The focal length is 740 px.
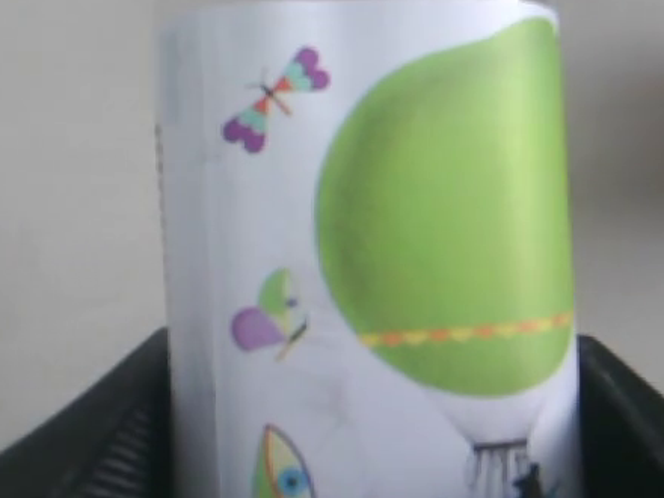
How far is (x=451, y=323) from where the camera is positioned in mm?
91

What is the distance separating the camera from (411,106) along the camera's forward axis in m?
0.091

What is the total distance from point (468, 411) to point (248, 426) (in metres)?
0.027

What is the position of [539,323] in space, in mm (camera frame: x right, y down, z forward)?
(27, 10, 95)

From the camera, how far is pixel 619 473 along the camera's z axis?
92 millimetres

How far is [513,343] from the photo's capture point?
93mm

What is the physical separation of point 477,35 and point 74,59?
0.214 m

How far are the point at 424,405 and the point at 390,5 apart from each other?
0.163ft

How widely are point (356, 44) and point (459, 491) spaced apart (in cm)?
5.6

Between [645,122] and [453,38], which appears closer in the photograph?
[453,38]

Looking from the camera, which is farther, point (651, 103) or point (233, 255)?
point (651, 103)

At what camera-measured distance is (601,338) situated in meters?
0.276

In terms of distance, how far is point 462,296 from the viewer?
0.300ft

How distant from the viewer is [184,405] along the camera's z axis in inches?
3.89

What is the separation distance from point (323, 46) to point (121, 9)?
0.683 feet

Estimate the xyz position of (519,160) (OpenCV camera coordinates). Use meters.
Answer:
(0.024, -0.011, 0.095)

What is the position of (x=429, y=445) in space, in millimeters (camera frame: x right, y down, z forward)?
(12, 23, 91)

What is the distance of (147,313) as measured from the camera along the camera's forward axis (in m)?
0.264

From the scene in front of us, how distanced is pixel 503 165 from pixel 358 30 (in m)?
0.025

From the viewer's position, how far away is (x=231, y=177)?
0.093 metres
